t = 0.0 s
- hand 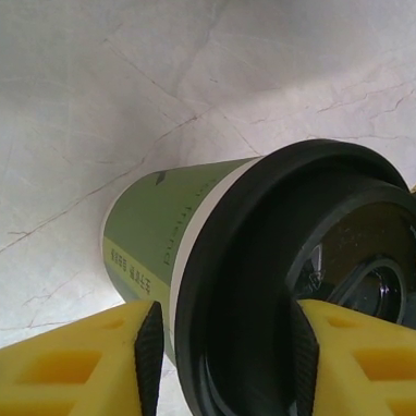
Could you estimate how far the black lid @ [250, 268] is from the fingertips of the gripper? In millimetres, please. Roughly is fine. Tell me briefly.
The gap is 13 millimetres.
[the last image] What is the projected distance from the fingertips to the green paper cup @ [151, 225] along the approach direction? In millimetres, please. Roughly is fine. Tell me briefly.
Roughly 48 millimetres ahead of the tips.
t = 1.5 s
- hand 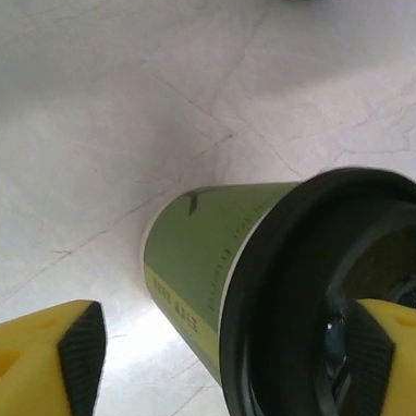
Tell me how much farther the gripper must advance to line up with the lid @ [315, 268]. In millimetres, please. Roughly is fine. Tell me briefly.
Estimated 9 millimetres.
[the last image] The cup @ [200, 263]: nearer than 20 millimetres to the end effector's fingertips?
no
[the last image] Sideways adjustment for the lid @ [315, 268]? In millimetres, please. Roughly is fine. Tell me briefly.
Something like 21 millimetres right.
